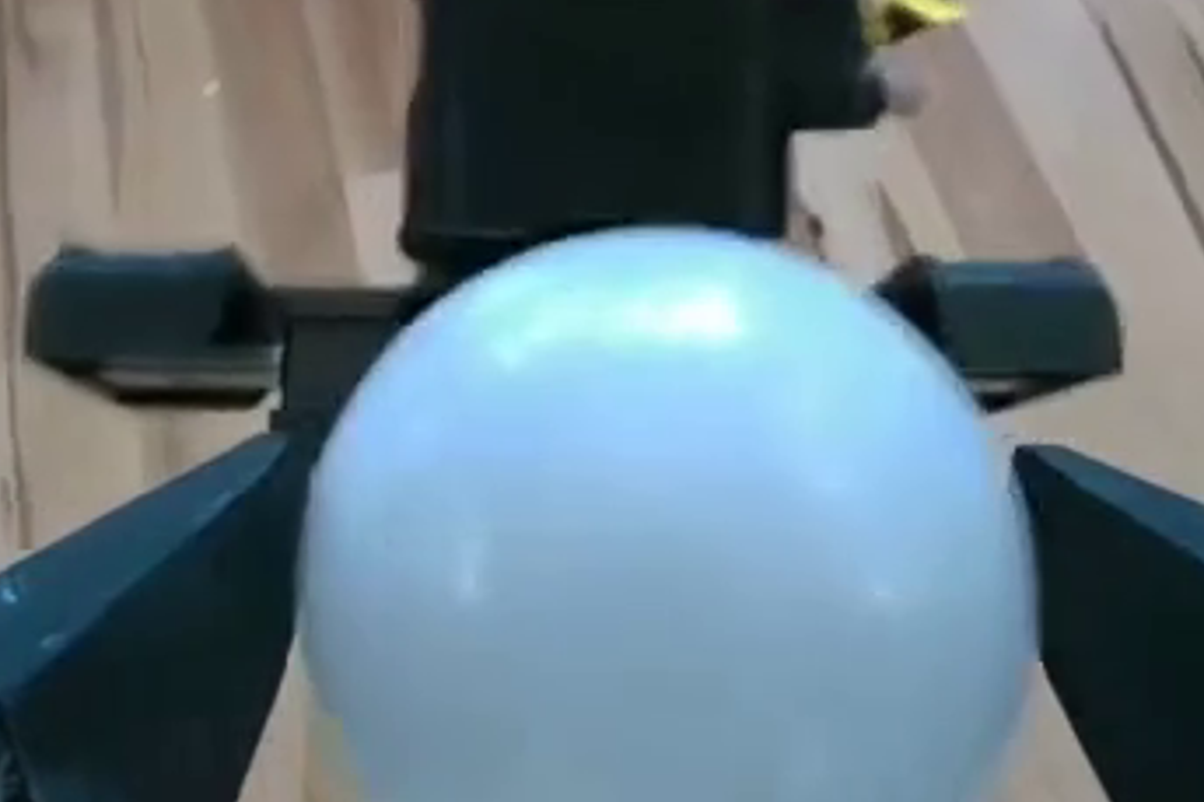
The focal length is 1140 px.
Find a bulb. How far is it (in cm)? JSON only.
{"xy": [670, 551], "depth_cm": 8.3}
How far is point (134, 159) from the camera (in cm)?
45.1
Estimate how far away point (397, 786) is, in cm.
9.0
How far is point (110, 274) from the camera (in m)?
0.191
